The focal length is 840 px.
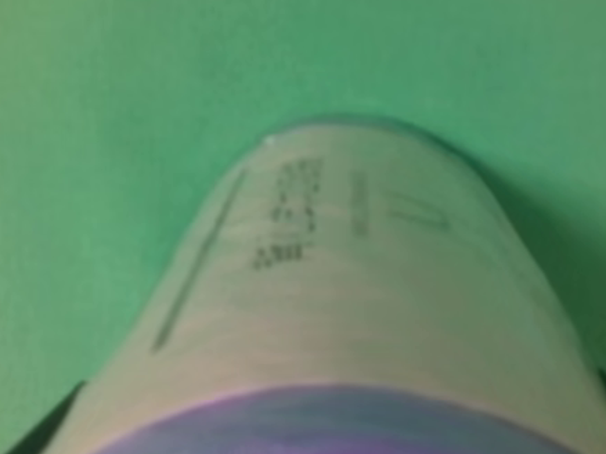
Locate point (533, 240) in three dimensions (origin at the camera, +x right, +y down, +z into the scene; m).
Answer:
(0.046, 0.003, 0.170)

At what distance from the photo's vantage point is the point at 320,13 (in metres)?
0.159

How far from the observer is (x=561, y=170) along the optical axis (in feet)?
0.547

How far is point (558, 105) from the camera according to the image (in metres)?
0.163

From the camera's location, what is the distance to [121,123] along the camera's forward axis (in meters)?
0.166

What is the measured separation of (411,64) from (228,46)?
3.5 cm

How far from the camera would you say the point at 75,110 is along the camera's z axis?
0.543 ft

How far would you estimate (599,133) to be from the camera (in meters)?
0.164

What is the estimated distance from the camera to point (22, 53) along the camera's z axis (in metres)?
0.162

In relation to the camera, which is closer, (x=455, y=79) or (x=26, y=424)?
(x=455, y=79)

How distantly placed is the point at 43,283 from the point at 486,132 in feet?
0.313

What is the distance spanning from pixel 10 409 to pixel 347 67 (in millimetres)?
103

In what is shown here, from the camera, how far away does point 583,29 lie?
0.521 feet

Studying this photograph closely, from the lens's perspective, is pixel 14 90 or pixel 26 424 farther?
pixel 26 424

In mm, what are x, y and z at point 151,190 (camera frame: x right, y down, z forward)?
(-30, -7, 170)

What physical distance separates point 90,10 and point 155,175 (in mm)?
34

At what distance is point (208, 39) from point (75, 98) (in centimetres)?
2.9

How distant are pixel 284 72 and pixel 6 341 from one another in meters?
0.082

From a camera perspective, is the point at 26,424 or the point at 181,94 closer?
the point at 181,94

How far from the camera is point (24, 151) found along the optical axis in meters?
0.168

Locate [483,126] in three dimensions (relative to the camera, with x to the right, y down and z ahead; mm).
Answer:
(35, -20, 164)
